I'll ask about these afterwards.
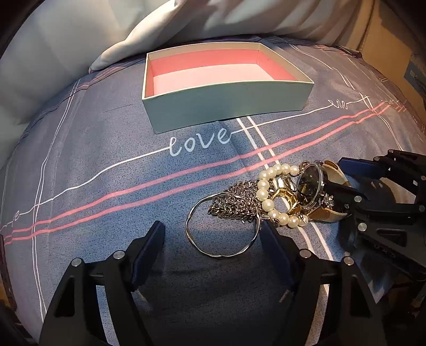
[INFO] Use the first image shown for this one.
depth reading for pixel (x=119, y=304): 4.1 cm
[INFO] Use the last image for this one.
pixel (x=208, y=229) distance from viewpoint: 11.7 cm
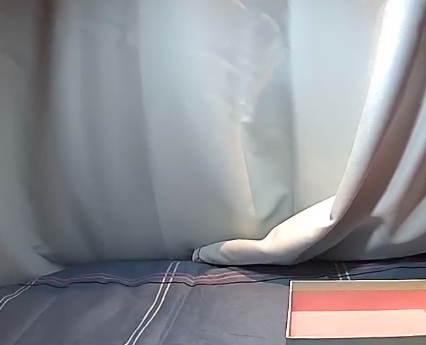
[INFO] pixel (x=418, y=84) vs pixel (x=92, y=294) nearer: Pixel (x=418, y=84)
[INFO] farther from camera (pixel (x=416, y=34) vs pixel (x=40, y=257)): Pixel (x=40, y=257)
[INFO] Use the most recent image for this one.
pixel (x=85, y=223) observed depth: 73.6 cm
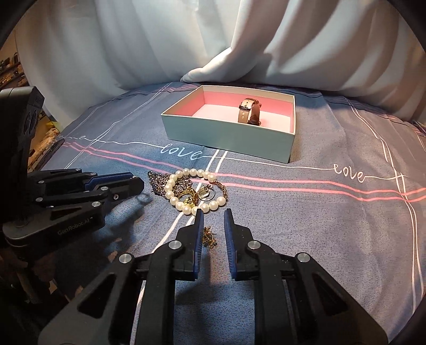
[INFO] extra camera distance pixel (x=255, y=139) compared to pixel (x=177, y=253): 12.9 cm
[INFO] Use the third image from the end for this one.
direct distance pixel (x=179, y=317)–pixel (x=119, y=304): 6.5 cm
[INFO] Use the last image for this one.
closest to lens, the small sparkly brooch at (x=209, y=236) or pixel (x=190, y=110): The small sparkly brooch at (x=209, y=236)
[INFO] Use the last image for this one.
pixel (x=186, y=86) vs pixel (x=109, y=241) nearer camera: Pixel (x=109, y=241)
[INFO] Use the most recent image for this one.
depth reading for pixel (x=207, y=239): 13.9 cm
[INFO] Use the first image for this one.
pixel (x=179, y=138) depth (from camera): 15.9 cm
